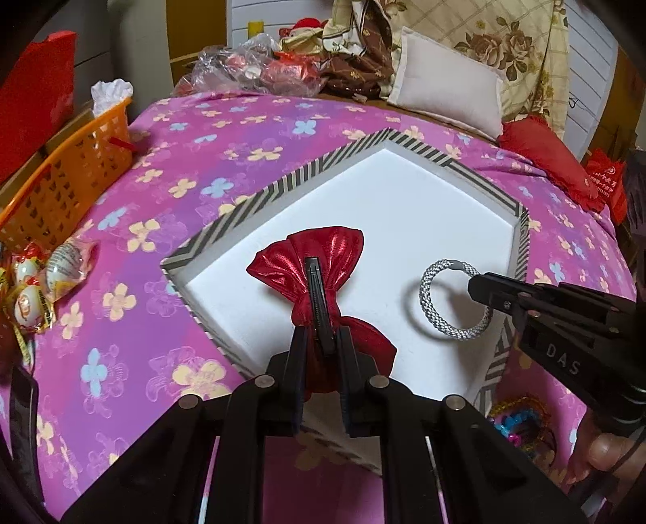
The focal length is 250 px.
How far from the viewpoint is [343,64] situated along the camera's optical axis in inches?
21.77

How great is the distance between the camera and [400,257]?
0.212 meters

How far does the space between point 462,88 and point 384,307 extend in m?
0.817

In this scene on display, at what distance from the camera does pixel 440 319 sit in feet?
0.471

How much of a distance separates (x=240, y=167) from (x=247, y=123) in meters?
0.163

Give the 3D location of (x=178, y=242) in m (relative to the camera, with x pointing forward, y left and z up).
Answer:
(0.204, 0.136, 0.027)

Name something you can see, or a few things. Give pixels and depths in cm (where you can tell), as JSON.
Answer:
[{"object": "grey braided bracelet", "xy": [426, 298]}, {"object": "box", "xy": [407, 169], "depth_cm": 30.0}, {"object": "orange basket", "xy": [60, 185]}, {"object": "flowered bedspread", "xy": [210, 161], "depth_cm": 29.5}, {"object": "red bow", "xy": [323, 262], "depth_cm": 14.1}]

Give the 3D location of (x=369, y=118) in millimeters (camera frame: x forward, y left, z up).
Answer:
(421, -92, 302)

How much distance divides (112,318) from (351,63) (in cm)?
82.1

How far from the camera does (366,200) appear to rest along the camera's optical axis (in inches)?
9.92

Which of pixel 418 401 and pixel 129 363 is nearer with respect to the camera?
pixel 418 401

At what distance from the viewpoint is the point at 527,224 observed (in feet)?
0.712

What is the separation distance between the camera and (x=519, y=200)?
12.37 inches

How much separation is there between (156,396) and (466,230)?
0.331 m

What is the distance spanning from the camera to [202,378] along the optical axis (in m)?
0.144

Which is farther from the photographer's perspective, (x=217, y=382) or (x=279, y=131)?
(x=279, y=131)

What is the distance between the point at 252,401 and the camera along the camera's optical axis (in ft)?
0.221
